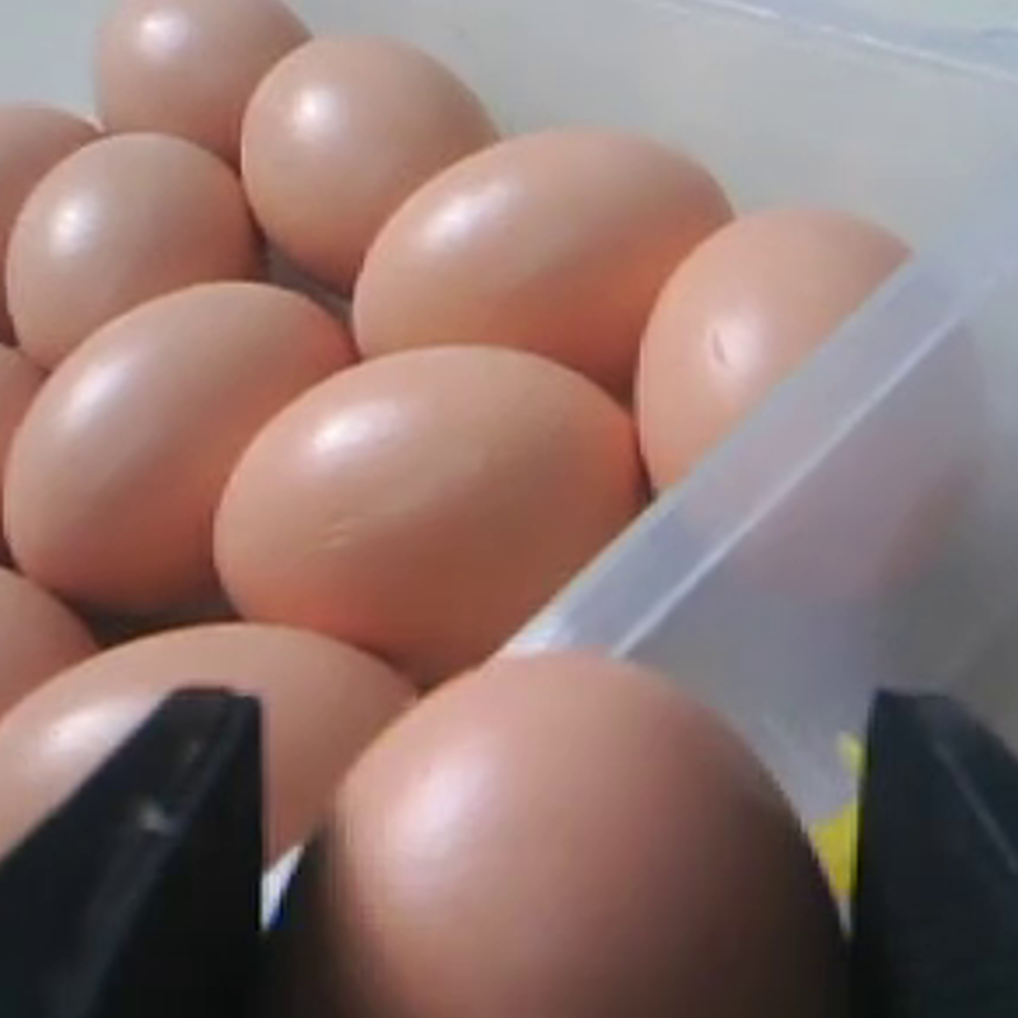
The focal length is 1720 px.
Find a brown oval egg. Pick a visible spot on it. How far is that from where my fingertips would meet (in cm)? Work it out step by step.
Where the fingertips would meet: pixel (571, 812), depth ≈ 12.0 cm
Brown oval egg: pixel (550, 956), depth ≈ 9.7 cm
Forward = object depth - fingertip depth = 9.7 - 12.0 = -2.3 cm
Right of the fingertips ≈ -0.1 cm
Down from the fingertips ≈ 0.2 cm
Distance = √(forward² + right² + down²) = √((-2.3)² + (-0.1)² + 0.2²) = 2.3 cm
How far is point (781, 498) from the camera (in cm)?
17.0
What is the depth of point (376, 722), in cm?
19.9
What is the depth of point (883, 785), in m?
0.112
